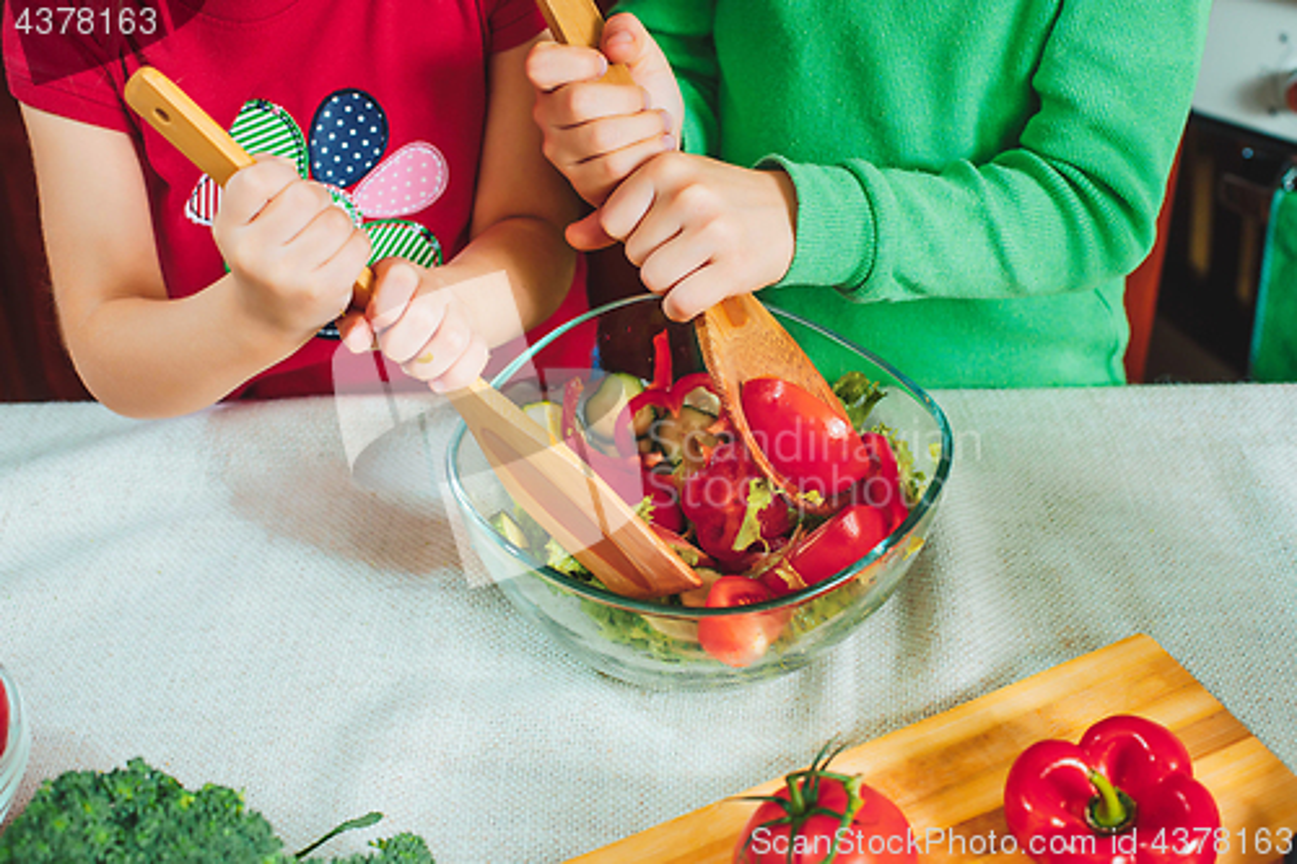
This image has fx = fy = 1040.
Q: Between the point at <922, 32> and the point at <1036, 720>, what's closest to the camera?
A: the point at <1036, 720>
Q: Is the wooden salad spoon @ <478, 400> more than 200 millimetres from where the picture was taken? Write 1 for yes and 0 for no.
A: 1
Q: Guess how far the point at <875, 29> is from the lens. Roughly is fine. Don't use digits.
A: six hundred eighty-six millimetres
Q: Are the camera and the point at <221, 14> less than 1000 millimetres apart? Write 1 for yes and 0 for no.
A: 1
